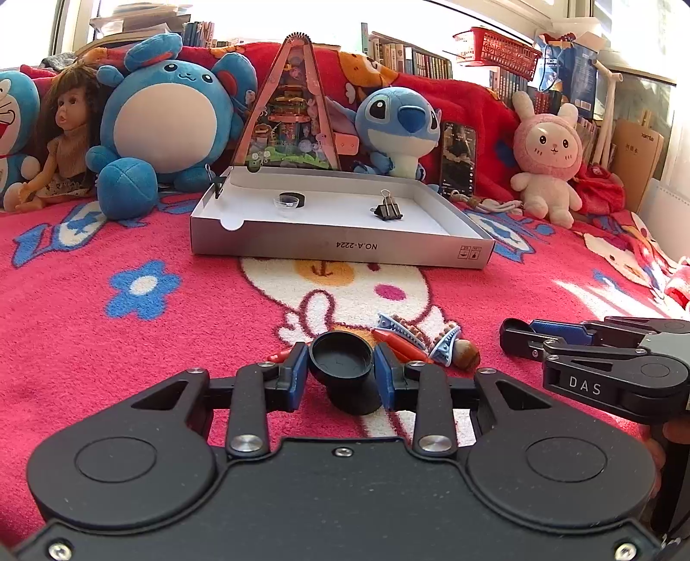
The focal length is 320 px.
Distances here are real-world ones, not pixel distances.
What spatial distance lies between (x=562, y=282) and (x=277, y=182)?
42.2 cm

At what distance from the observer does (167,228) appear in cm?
30.1

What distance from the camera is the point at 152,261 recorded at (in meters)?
0.248

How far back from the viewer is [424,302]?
10.29 inches

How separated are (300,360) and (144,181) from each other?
12.28 inches

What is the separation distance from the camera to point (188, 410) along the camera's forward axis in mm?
69

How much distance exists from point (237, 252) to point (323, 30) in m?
0.638

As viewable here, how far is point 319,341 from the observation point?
16.4 centimetres

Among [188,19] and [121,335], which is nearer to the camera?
[121,335]

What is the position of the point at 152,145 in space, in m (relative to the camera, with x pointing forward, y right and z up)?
(0.347, -0.251, 0.167)

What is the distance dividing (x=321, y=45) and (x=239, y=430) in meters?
0.638

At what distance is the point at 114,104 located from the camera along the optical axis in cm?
30.8

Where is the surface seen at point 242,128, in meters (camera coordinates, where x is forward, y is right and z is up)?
(0.442, -0.154, 0.219)

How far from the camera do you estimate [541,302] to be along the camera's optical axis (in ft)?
0.950

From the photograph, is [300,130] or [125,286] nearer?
[125,286]

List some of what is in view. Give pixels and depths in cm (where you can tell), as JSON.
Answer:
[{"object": "open grey cardboard tray", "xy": [345, 248], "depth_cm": 28.8}, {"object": "black ring", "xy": [296, 198]}, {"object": "binder clip", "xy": [387, 209], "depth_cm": 41.3}, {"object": "red pen", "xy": [399, 343]}, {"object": "triangular toy house", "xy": [293, 103], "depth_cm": 43.7}]

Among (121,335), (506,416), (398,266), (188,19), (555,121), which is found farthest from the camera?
(555,121)

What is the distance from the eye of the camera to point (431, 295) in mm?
271
